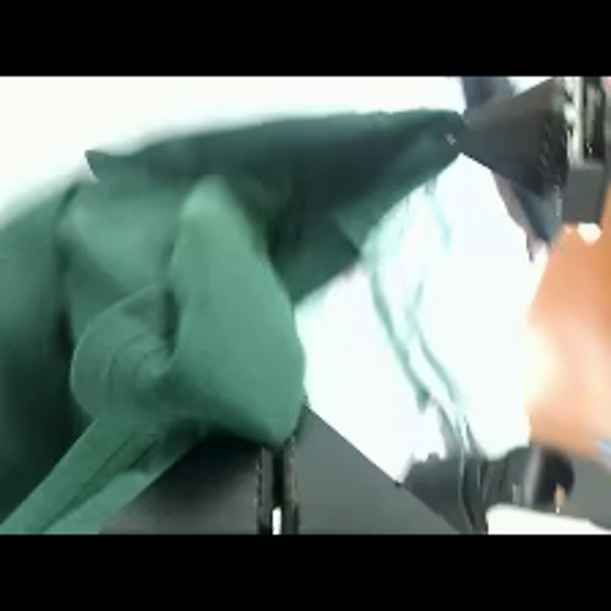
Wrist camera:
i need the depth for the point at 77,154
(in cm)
51.6 cm
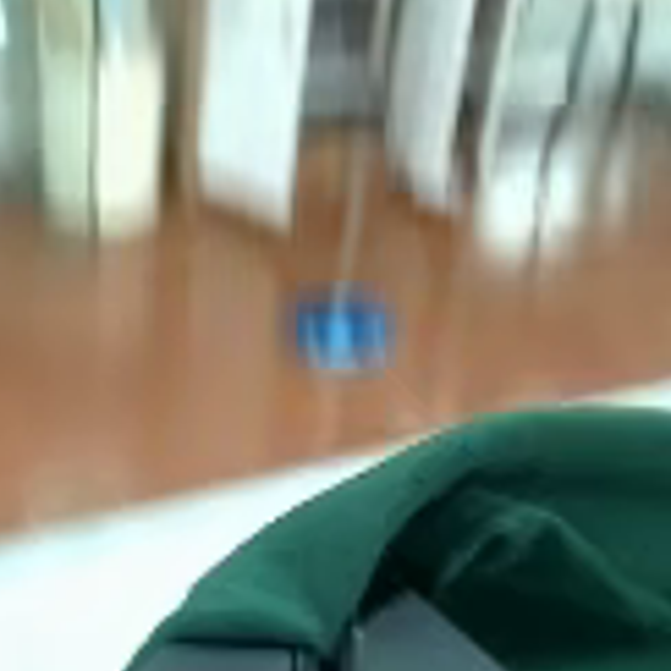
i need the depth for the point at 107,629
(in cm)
92.7 cm
